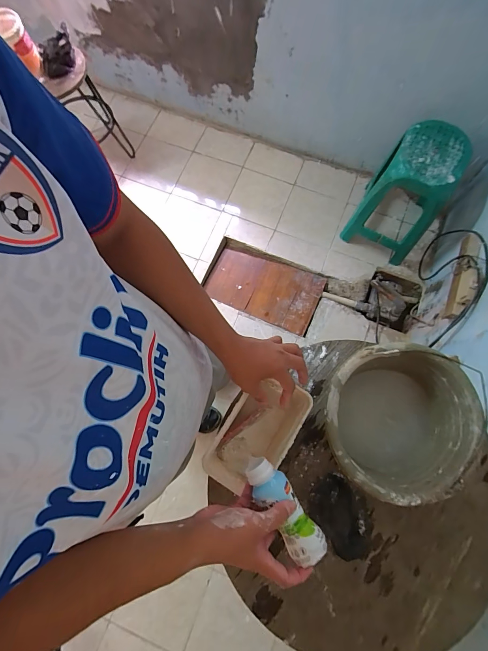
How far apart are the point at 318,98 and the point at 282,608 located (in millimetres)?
1818

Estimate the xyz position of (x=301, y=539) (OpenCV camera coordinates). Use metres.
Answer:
(0.077, 0.284, 0.410)

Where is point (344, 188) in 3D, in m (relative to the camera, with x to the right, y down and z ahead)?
(0.541, -0.734, 1.654)

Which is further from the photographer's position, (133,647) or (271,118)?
(271,118)

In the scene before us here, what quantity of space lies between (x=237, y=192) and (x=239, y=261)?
413 millimetres

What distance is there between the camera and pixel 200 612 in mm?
1237

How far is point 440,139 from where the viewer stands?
1153mm

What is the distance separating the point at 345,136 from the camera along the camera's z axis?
156.0 cm

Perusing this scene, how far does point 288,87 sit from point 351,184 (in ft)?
1.811

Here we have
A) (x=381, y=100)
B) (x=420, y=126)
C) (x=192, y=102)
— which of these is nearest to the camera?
(x=420, y=126)

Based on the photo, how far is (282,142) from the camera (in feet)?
5.553

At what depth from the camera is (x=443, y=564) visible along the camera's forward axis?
0.603 m

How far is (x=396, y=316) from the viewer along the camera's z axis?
56.59 inches

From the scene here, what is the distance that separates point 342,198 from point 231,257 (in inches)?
26.14

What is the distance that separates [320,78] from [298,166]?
417 mm

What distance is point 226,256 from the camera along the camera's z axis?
1.636 metres

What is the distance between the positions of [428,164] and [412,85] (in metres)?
0.451

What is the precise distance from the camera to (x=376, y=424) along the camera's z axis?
59.2 centimetres

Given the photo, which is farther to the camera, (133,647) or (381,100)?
(381,100)

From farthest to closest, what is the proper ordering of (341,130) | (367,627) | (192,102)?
(192,102) > (341,130) > (367,627)

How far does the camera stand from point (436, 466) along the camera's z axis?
0.521 meters

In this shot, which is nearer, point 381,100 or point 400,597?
point 400,597

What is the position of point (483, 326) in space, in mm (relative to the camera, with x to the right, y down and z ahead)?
(771, 4, 992)
